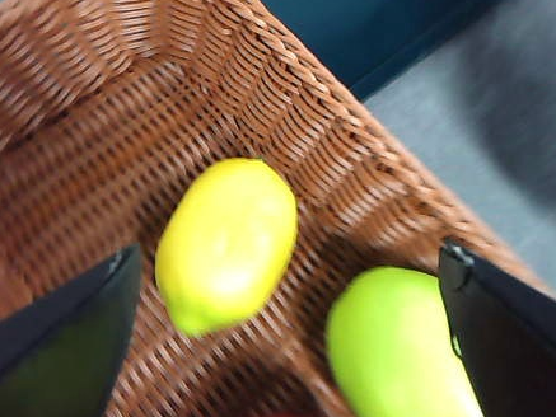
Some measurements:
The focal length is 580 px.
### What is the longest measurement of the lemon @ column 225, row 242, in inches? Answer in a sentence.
Measured along its longest side, the lemon @ column 225, row 242 is about 3 inches.

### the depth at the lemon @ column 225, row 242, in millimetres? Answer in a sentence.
From where the picture was taken, the lemon @ column 225, row 242 is about 237 millimetres away.

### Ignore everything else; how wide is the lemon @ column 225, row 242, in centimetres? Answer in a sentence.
A gripper closing on the lemon @ column 225, row 242 needs an opening of about 5 centimetres.

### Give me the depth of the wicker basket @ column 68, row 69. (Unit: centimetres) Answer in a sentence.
From where the picture was taken, the wicker basket @ column 68, row 69 is about 29 centimetres away.

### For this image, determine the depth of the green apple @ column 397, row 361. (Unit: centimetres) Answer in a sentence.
Seen from the camera, the green apple @ column 397, row 361 lies at a depth of 22 centimetres.

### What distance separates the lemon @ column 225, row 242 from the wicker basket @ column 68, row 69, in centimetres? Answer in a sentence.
A straight line from the lemon @ column 225, row 242 to the wicker basket @ column 68, row 69 would be 13 centimetres long.

